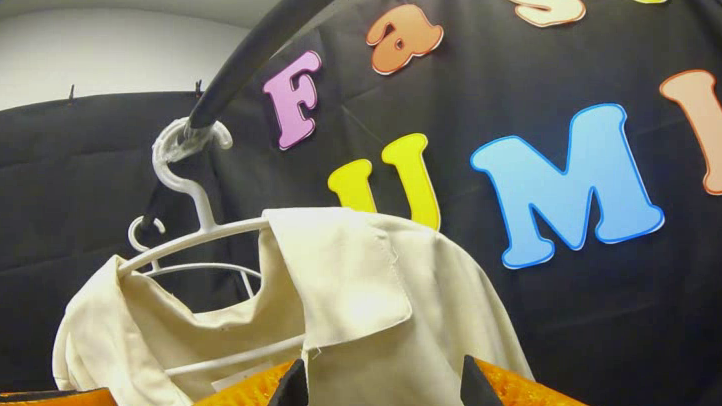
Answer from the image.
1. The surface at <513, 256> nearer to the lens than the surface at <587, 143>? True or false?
false
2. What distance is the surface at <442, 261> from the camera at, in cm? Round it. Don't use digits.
twenty-two centimetres
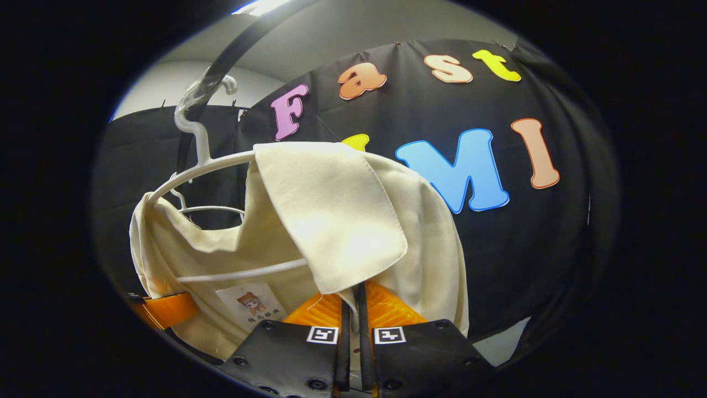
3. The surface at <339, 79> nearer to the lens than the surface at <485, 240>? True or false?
false
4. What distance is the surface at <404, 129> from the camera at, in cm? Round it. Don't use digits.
fifty-five centimetres
